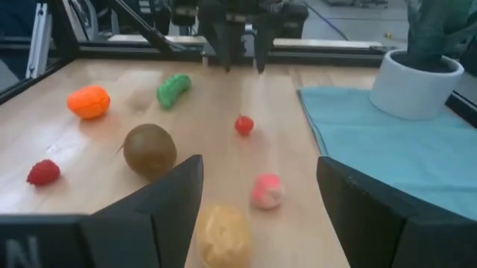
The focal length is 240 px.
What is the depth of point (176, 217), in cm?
7.6
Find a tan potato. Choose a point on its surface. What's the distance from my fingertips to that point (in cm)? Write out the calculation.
Where the fingertips would meet: pixel (261, 173), depth ≈ 10.9 cm
Tan potato: pixel (223, 232), depth ≈ 17.6 cm
Forward = object depth - fingertip depth = 17.6 - 10.9 = 6.7 cm
Right of the fingertips ≈ -2.1 cm
Down from the fingertips ≈ 5.5 cm
Straight-line distance = sqrt(forward^2 + right^2 + down^2) = sqrt(6.7^2 + (-2.1)^2 + 5.5^2) = 8.9 cm
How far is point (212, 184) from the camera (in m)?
0.26
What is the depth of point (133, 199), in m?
0.07
